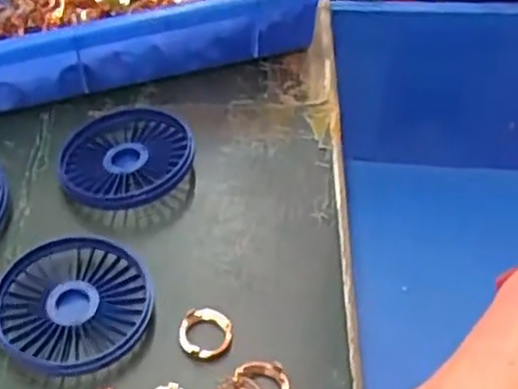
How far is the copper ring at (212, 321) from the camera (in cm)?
39.2
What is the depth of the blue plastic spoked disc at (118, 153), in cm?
47.8
